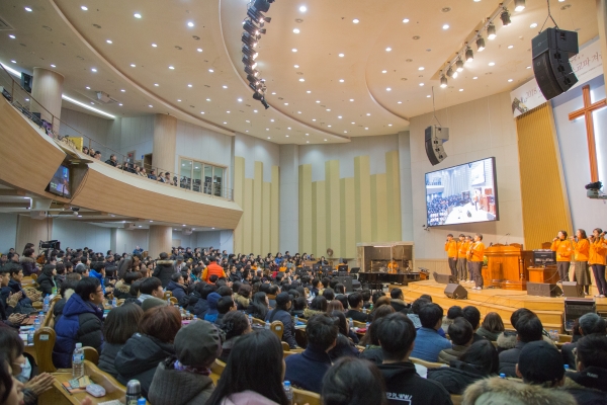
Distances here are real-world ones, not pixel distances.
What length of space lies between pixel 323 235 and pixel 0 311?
19089 millimetres

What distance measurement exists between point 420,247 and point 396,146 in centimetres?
580

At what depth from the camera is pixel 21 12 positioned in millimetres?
10664

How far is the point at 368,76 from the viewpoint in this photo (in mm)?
14758

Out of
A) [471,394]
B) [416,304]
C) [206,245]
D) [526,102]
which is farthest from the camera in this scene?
[206,245]

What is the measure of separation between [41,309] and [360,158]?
1816 cm

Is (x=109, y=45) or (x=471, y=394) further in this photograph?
(x=109, y=45)

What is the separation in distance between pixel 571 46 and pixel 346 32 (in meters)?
5.85

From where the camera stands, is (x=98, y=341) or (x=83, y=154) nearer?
(x=98, y=341)

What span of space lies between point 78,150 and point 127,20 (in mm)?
4223

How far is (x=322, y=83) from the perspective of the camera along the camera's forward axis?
50.3 ft

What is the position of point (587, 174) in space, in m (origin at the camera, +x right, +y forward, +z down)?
(8.22, 12.12, -0.81)

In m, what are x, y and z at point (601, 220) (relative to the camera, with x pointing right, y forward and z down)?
(8.07, 11.34, 0.48)

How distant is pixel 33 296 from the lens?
6.66 m

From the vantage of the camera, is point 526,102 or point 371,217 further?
point 371,217

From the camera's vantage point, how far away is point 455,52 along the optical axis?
13.1m

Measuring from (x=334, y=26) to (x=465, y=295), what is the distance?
776 cm

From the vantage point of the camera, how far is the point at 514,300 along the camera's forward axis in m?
8.27

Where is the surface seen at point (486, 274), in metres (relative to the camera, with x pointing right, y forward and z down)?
(5.21, 11.93, 2.06)

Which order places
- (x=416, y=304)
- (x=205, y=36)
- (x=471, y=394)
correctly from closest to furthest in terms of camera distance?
(x=471, y=394), (x=416, y=304), (x=205, y=36)

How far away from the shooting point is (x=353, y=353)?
10.6 feet

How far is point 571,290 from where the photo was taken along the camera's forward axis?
8.11 metres

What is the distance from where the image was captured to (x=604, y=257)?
27.2 feet
